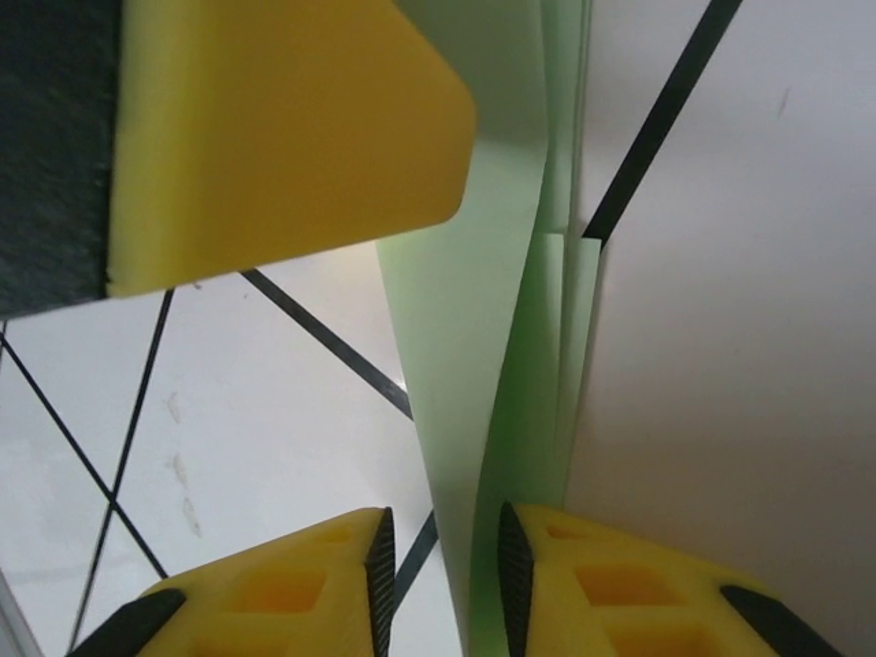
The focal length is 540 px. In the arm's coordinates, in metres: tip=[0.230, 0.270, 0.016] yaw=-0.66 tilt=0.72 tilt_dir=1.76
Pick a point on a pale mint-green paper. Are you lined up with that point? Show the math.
Pale mint-green paper: pixel (487, 288)
Going straight down, the gripper lands at: (467, 523)
Error right in the picture ≈ 0.006 m
Error up in the picture ≈ 0.043 m
Picture right, in the arm's axes = (cos(yaw), sin(yaw)) = (cos(-0.66), sin(-0.66)) = (0.790, -0.613)
Picture up, in the arm's axes = (-sin(yaw), cos(yaw)) = (0.613, 0.790)
Move = error right × picture right + error up × picture up = 0.006 × (0.790, -0.613) + 0.043 × (0.613, 0.790) = (0.031, 0.030) m
Goal = tip + move = (0.230, 0.270) + (0.031, 0.030) = (0.261, 0.300) m
Distance to move = √(0.031² + 0.030²) = 0.043 m
Lined up (within 0.02 m)? 0.043 ≥ 0.02, so no
